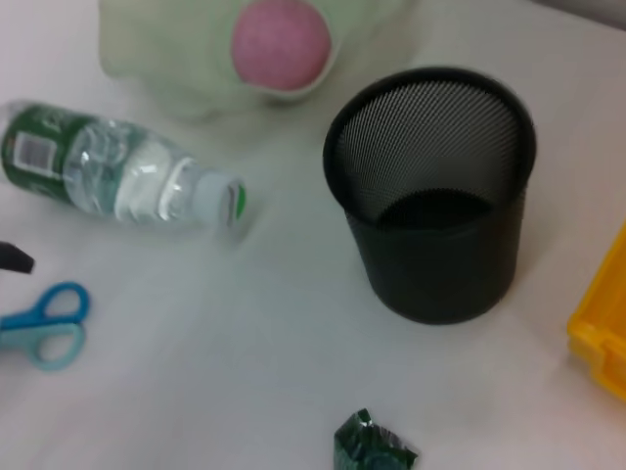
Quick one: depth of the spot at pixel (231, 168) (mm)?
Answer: Maybe 383 mm.
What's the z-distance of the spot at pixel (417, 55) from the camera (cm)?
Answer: Depth: 39.3 cm.
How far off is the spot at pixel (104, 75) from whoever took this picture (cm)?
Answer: Somewhere near 45.6 cm.
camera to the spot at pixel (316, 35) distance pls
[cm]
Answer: Looks like 35.8 cm.
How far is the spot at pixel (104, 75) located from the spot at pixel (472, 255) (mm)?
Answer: About 337 mm apart.
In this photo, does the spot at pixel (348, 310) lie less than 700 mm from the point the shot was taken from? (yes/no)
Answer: yes
